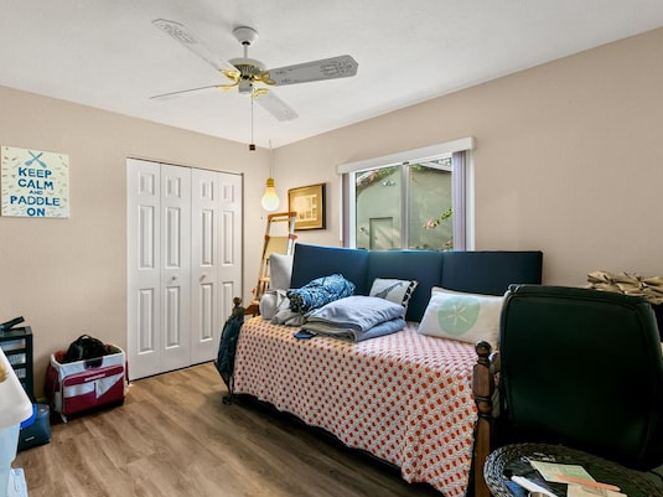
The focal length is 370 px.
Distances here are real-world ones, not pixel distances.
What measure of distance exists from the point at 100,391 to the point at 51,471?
780 millimetres

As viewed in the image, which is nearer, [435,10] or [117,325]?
[435,10]

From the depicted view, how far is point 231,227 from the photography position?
13.7 feet

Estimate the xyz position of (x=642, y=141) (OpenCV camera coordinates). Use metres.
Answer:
(1.76, -0.61, 2.17)

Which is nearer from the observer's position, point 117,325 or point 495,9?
point 495,9

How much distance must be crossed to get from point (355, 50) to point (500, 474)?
2230 mm

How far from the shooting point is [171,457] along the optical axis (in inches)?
86.0

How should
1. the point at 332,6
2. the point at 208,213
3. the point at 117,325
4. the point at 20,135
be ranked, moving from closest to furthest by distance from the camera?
the point at 332,6
the point at 20,135
the point at 117,325
the point at 208,213

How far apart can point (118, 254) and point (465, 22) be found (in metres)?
3.18

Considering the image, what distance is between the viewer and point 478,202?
9.36 feet

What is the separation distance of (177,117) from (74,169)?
973 mm

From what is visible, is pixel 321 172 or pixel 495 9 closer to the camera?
pixel 495 9

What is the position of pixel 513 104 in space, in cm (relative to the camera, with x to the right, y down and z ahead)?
(128, -102, 266)

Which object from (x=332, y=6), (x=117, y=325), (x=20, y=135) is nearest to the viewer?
(x=332, y=6)

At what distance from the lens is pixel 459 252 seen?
2801 millimetres

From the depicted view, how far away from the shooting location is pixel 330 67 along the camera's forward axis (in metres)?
1.79

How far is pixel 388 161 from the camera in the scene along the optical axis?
337 centimetres

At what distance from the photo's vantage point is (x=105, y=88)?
272 centimetres

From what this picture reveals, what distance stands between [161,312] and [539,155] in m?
3.48

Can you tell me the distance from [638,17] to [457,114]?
1140 millimetres

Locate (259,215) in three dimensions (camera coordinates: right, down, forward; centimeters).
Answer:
(-87, -40, 443)

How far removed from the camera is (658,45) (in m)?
2.12

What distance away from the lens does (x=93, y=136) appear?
3.10 m
